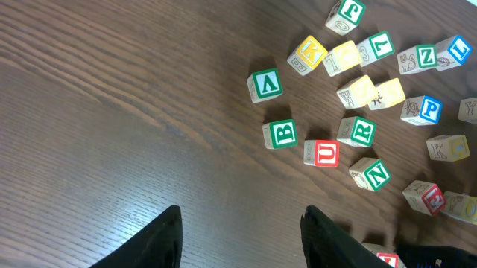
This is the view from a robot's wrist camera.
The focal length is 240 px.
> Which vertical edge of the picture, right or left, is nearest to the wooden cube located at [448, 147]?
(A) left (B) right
B
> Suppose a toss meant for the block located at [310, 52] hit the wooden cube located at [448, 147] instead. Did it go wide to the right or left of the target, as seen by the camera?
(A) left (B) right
B
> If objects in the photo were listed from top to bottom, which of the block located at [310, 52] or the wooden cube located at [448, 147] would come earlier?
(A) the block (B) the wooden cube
A
